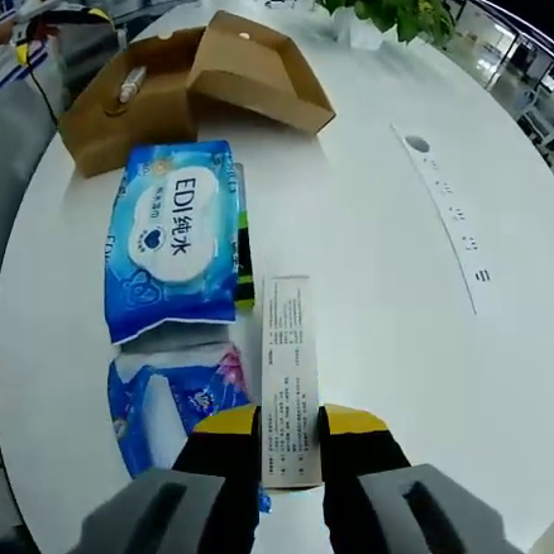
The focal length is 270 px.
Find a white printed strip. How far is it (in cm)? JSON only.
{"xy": [291, 449], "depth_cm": 10.0}
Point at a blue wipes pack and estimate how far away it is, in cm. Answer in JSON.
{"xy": [170, 251], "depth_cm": 18.1}
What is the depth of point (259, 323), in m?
0.208
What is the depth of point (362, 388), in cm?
19.9
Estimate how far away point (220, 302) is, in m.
0.171
